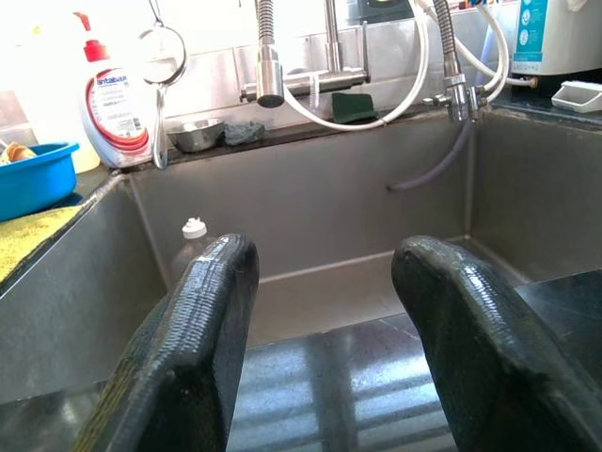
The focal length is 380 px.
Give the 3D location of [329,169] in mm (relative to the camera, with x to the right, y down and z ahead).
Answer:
(41, -76, 559)

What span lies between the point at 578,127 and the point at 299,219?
1.186 ft

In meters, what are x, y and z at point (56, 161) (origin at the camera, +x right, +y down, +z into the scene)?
(-0.250, -0.061, 0.387)

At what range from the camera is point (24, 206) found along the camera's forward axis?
1.204 ft

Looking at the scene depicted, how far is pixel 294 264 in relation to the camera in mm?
611

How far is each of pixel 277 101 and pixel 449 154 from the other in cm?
35.0

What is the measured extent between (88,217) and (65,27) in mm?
254

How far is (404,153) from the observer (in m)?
0.57

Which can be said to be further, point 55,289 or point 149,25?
point 149,25

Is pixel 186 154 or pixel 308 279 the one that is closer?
pixel 186 154

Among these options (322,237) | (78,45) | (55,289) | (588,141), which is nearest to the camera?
(55,289)

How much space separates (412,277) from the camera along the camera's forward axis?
90 millimetres

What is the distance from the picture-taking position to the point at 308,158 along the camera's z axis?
1.795 ft

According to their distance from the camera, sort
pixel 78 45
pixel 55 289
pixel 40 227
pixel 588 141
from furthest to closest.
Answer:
1. pixel 78 45
2. pixel 588 141
3. pixel 40 227
4. pixel 55 289

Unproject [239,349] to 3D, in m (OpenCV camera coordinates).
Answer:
(-0.013, 0.026, 0.078)

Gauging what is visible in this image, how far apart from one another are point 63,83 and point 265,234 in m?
0.33

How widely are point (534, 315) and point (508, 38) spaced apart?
0.64 meters

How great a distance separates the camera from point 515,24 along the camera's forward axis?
54.6cm

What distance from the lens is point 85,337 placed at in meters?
0.33

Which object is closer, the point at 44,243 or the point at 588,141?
the point at 44,243

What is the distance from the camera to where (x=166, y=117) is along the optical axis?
0.54m

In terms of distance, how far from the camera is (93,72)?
1.536 ft

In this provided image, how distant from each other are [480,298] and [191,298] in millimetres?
50
